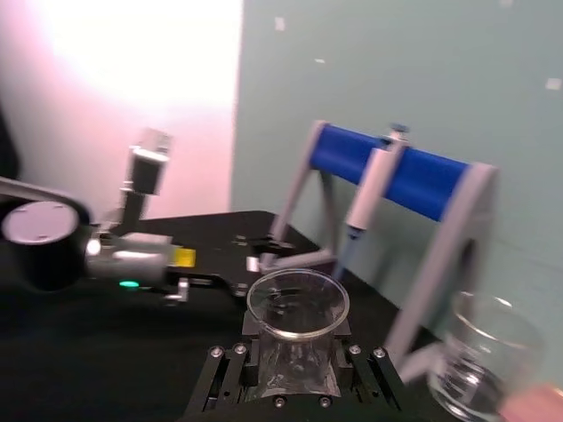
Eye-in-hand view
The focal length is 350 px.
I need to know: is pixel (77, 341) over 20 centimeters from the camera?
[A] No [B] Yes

[B]

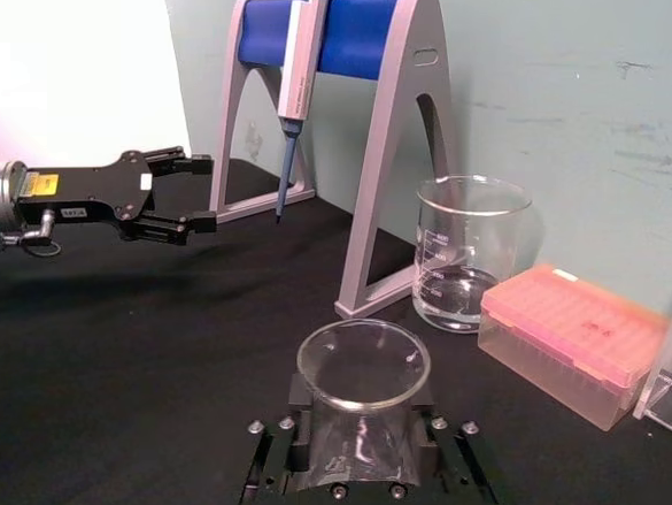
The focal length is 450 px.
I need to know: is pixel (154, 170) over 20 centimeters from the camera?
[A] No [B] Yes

[B]

